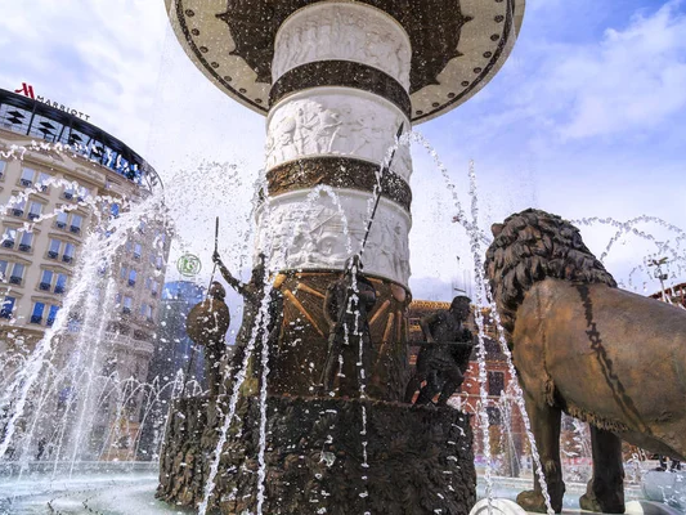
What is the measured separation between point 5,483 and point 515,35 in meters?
12.6

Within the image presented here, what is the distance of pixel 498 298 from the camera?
365cm

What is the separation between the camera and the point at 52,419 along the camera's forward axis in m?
35.7

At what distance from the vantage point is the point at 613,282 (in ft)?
10.8

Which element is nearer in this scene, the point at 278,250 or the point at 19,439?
the point at 278,250

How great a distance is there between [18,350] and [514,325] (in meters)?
42.9

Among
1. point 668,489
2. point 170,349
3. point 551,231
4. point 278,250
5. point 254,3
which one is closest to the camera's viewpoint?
point 551,231

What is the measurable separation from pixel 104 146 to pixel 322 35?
146 ft

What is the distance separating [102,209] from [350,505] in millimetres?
43535

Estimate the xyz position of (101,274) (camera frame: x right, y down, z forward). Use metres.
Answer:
(-18.68, 1.35, 40.95)

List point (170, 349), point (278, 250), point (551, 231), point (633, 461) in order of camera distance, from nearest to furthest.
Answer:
point (551, 231) → point (278, 250) → point (633, 461) → point (170, 349)

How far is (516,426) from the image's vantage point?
31524 mm

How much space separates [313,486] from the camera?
5.47 metres

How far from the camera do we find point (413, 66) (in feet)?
38.2

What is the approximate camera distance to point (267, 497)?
17.9 ft

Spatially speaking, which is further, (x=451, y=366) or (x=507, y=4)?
(x=507, y=4)

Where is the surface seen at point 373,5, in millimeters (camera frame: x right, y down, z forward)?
(571, -4621, 9615)

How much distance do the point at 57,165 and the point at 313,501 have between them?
1737 inches

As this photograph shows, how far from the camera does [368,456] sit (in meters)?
5.71

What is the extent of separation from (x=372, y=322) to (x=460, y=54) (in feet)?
23.3

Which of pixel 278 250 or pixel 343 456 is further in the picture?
pixel 278 250

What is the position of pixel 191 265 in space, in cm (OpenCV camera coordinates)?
(-1237, 69, 4305)

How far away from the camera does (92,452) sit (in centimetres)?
2621
